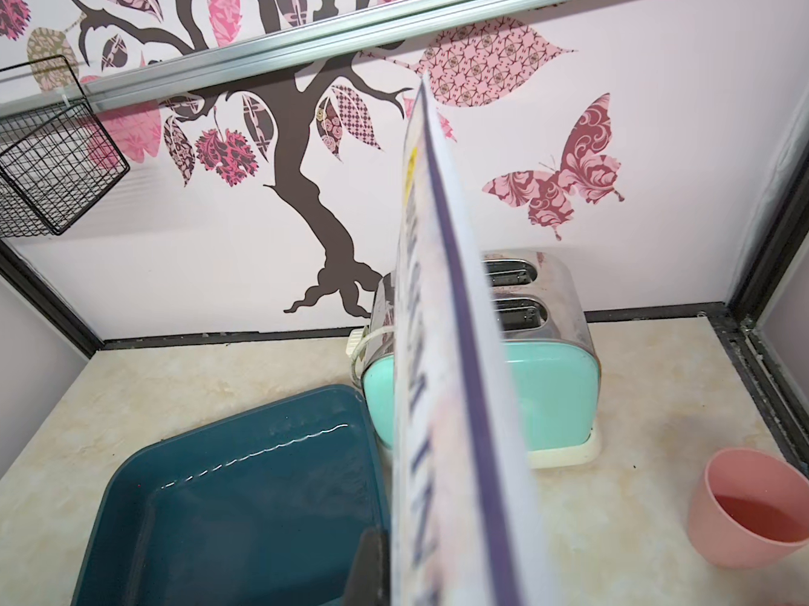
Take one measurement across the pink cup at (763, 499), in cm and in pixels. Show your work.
Real size ~ 10.0 cm
Opposite edges: (735, 568), (780, 459)
Size in the image = sqrt((780 - 735)**2 + (568 - 459)**2) = 118 px
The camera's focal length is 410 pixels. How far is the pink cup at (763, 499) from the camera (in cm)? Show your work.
Distance = focal length * real size / size in the image = 410 * 10.0 / 118 = 34.7 cm
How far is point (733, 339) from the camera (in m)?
0.582
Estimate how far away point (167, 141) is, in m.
0.569
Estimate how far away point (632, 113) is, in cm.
48.8
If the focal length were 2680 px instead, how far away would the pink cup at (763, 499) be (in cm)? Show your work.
Distance = focal length * real size / size in the image = 2680 * 10.0 / 118 = 227.1 cm
